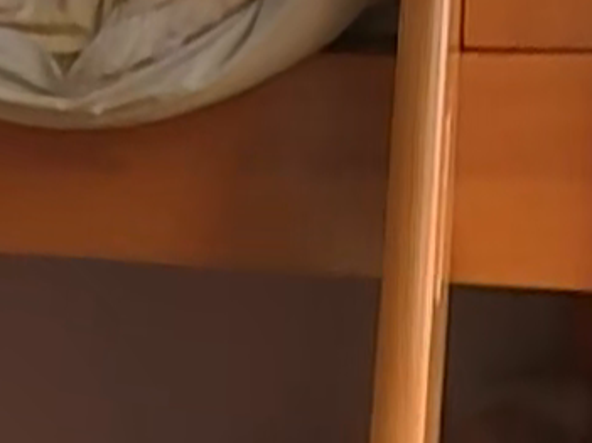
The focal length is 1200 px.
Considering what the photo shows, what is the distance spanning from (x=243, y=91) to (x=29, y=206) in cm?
15.1

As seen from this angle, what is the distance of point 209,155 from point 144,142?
0.04m

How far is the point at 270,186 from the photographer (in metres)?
0.60

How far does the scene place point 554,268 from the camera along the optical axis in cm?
61.3

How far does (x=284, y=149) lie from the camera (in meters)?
0.59

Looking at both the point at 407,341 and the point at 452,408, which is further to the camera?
the point at 452,408

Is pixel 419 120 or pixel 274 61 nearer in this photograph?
pixel 419 120

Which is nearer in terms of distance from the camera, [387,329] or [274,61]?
[387,329]

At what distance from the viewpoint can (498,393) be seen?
1.41 meters

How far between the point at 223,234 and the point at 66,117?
0.10m

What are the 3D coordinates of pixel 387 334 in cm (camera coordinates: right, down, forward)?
(3.7, 4.6, 50.4)

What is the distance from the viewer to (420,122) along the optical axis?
0.51m

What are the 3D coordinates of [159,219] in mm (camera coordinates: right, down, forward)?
(-73, -1, 639)

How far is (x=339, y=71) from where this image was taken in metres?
0.59

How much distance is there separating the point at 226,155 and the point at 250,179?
17mm

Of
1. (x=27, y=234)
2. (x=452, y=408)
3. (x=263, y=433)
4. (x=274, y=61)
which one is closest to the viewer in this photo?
(x=274, y=61)

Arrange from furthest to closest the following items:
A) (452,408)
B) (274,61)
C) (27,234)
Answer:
(452,408) > (27,234) > (274,61)

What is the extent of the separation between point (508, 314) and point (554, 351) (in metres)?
0.08

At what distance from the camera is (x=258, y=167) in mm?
597

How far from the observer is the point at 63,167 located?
2.085 ft

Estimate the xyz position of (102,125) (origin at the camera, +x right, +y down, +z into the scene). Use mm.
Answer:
(-100, -50, 610)

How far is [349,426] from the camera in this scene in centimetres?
86.4

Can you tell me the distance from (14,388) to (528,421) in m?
0.71
